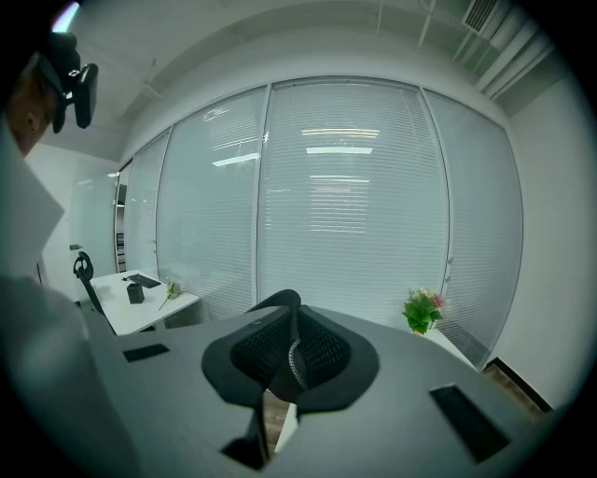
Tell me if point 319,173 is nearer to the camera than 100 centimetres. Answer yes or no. Yes
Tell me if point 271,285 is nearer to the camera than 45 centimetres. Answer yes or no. No
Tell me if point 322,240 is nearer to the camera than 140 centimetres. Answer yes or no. Yes
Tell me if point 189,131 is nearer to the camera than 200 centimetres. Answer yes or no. Yes
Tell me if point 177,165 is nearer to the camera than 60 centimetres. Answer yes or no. No
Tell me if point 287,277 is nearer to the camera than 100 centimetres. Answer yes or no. Yes
